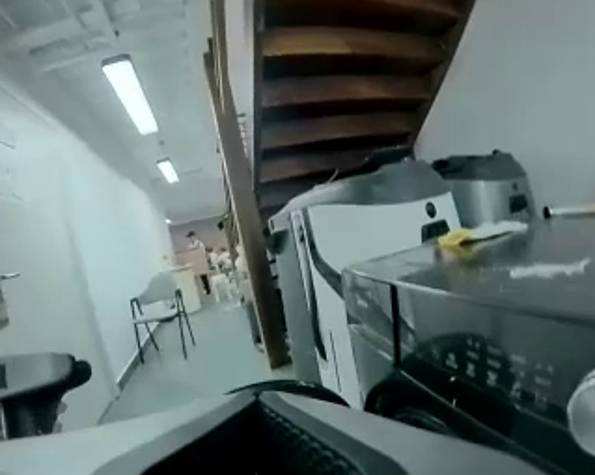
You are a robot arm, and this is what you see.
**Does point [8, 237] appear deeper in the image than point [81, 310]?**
No

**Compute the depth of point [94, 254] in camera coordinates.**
193.7 cm

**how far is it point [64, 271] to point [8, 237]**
53.9 cm

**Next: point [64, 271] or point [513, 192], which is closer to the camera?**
Point [513, 192]

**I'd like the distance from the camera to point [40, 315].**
110.3 cm

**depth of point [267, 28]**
116.1 cm

